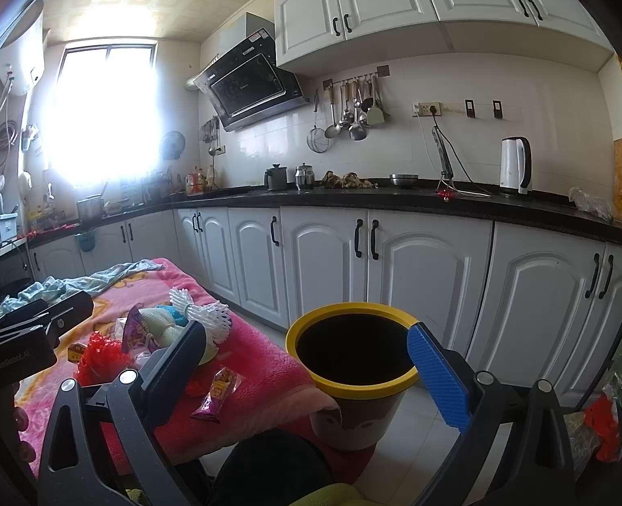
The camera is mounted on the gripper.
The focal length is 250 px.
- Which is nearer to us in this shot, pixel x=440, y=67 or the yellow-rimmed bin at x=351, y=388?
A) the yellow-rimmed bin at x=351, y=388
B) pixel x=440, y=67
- A)
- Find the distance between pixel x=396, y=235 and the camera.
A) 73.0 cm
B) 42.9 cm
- A)
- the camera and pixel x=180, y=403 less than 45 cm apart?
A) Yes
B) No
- A)
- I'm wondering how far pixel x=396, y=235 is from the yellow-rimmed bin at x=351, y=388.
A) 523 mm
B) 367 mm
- A)
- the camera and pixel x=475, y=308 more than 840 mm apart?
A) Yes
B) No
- B)
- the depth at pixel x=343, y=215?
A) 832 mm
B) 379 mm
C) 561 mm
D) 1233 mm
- A)
